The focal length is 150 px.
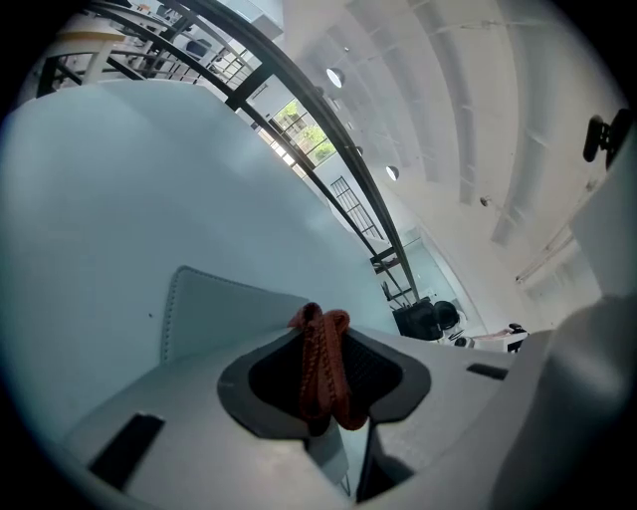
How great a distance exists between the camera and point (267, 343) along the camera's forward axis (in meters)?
0.076

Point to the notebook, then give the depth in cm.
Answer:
(214,315), 9.0 cm

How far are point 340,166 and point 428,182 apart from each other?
3.872 meters

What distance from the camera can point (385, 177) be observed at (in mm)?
5410

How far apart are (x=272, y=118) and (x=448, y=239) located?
7.618 m

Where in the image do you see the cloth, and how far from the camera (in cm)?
(323, 361), 8.5 cm

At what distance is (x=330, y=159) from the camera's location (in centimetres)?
621.5

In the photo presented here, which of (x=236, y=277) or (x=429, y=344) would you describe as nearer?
(x=429, y=344)

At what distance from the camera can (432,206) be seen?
396.6cm

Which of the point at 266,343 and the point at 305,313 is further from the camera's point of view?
the point at 305,313

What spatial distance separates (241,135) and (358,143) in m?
6.997

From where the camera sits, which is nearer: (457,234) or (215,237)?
(215,237)

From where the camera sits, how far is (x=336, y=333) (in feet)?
0.311

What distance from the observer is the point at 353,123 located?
4790mm

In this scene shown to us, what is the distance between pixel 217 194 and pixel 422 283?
19.904ft

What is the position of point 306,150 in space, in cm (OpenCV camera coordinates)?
(-62.1, -449.5, 593.0)

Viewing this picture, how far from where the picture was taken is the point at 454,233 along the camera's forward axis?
3.392m

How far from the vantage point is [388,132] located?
4.167 metres

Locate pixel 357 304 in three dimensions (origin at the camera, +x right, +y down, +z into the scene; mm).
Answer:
(96, 134, 365)
